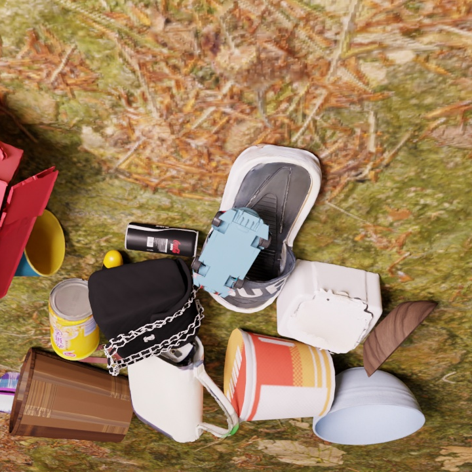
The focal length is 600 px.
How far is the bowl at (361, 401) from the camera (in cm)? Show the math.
Edges: (313, 419), (425, 419)
True size ≈ 15.9 cm
Size in the image = 425 − 313 = 112 px
Distance from the camera = focal length × true size / size in the image = 600 × 15.9 / 112 = 85.2 cm
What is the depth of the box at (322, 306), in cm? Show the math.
Edges: (276, 306), (382, 306)
True size ≈ 12.4 cm
Size in the image = 382 − 276 = 106 px
Distance from the camera = focal length × true size / size in the image = 600 × 12.4 / 106 = 70.2 cm
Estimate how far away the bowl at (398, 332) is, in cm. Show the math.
Edges: (435, 301), (366, 374)
True size ≈ 12.0 cm
Size in the image = √((435 − 366)² + (374 − 301)²) = 100 px
Distance from the camera = focal length × true size / size in the image = 600 × 12.0 / 100 = 72.0 cm
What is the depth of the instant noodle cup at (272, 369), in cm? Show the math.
Edges: (224, 374), (334, 374)
True size ≈ 14.9 cm
Size in the image = 334 − 224 = 110 px
Distance from the camera = focal length × true size / size in the image = 600 × 14.9 / 110 = 81.3 cm
